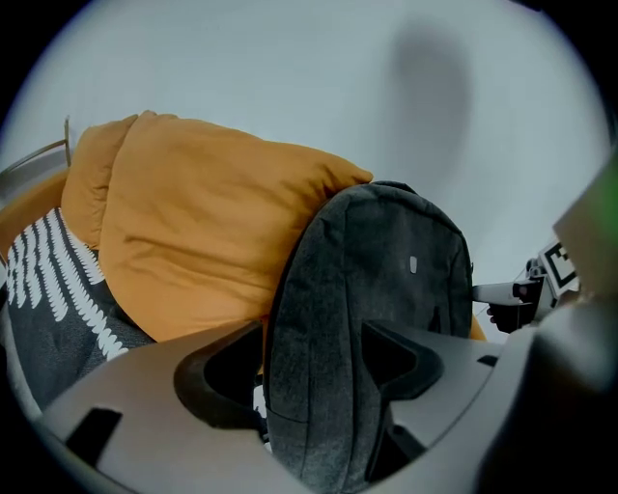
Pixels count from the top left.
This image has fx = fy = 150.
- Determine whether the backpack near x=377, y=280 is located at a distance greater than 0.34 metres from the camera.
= No.
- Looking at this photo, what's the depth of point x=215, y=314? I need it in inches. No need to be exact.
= 6
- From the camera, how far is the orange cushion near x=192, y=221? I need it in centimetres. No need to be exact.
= 12
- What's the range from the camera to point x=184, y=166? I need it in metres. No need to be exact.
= 0.11
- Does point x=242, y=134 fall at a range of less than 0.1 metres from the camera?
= No.
